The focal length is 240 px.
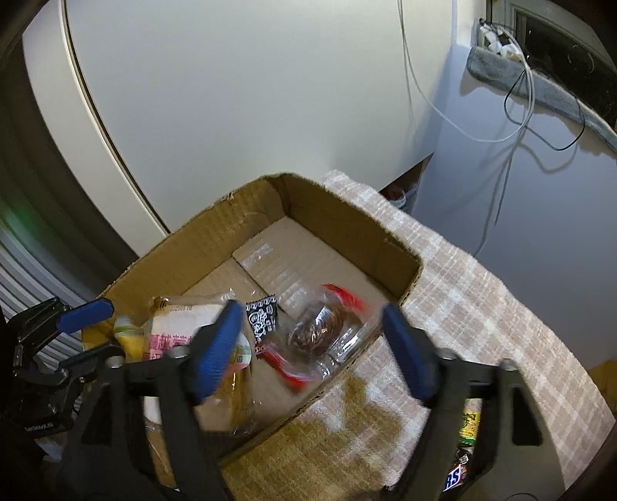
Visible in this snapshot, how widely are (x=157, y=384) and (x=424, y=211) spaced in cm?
80.0

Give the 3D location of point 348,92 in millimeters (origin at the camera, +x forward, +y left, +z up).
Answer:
(264, -51, 198)

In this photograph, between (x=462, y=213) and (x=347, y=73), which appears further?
(x=462, y=213)

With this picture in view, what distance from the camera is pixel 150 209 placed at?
0.19m

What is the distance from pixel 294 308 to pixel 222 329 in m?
0.11

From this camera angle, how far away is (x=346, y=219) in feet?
0.64

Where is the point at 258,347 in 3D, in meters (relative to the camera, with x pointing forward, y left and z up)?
(0.175, 0.041, -0.084)

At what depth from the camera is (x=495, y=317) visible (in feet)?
0.55

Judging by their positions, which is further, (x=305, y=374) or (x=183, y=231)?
(x=183, y=231)

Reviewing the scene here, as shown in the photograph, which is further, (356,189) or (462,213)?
(462,213)

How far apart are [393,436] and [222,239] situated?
9.13 inches

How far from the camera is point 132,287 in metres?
0.17

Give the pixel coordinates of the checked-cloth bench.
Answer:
(482,293)

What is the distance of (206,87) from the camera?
15.8 cm

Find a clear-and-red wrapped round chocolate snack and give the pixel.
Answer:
(320, 332)

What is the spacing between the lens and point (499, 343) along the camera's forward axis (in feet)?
0.49

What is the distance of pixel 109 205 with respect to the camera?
149mm

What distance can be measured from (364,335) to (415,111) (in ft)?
1.40

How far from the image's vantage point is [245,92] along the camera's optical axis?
18.7 cm

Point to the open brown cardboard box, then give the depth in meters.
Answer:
(339, 227), 0.208 meters
